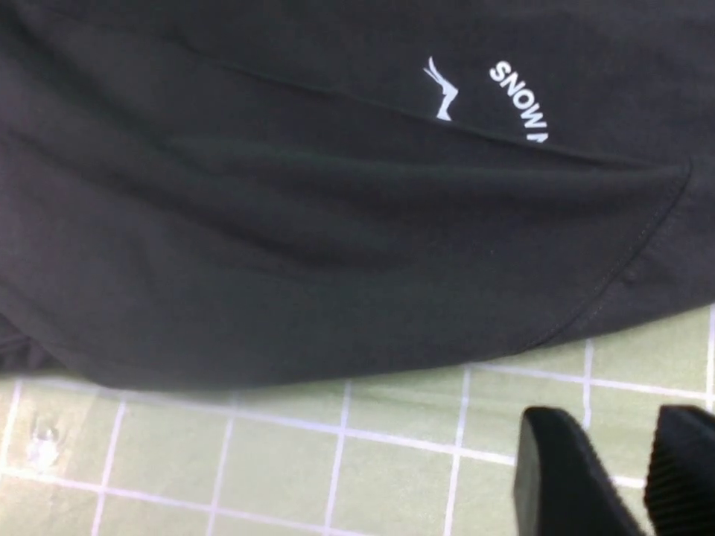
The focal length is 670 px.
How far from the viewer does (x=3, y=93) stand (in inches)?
12.56

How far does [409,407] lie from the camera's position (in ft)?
0.932

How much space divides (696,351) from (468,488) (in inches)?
4.31

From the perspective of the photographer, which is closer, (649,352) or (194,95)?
(649,352)

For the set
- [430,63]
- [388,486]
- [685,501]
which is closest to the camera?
[685,501]

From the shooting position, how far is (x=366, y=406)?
286 mm

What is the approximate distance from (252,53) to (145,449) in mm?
185

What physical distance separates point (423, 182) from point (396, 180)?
1.2cm

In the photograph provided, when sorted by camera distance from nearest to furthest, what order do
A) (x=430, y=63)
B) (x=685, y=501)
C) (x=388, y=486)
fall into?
(x=685, y=501)
(x=388, y=486)
(x=430, y=63)

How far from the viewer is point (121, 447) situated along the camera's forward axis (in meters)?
0.292

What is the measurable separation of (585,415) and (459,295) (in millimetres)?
71

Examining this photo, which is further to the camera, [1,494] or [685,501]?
[1,494]

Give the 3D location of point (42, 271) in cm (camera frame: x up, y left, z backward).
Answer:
(-0.2, 14.1, -30.5)

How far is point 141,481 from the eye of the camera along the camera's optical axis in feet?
0.946

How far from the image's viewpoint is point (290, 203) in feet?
0.991

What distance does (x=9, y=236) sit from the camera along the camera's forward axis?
0.310 meters

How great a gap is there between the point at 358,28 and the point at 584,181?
12.5 cm

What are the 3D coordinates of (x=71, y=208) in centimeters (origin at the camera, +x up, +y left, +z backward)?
(2.7, 13.0, -31.0)

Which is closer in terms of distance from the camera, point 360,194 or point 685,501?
point 685,501

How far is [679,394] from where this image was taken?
0.274 meters

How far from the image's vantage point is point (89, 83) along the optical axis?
323 millimetres

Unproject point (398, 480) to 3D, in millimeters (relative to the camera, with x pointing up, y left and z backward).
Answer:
(-88, -17, -278)
